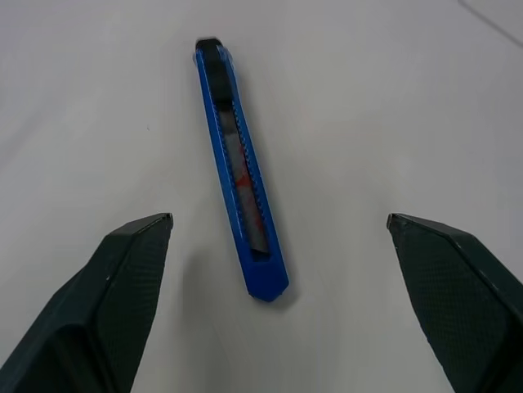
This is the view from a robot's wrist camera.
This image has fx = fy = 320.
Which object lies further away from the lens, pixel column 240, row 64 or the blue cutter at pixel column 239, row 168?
Pixel column 240, row 64.
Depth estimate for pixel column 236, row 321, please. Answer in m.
0.108 m.
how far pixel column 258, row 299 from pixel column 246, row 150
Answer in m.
0.057 m.
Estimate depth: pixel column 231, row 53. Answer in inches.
6.3 in.
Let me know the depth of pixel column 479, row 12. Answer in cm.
19.4 cm.
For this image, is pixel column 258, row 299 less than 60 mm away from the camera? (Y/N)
N.
